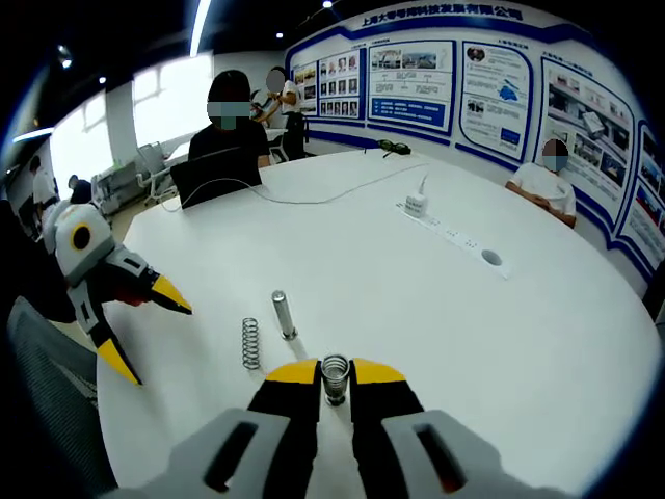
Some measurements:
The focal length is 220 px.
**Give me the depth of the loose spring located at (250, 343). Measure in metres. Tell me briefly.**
Somewhere near 0.189 meters.

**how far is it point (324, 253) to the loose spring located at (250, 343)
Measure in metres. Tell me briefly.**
~0.161 meters

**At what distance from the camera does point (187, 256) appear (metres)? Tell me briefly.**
Depth: 0.300 meters.

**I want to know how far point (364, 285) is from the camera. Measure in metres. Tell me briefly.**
0.257 meters or so.

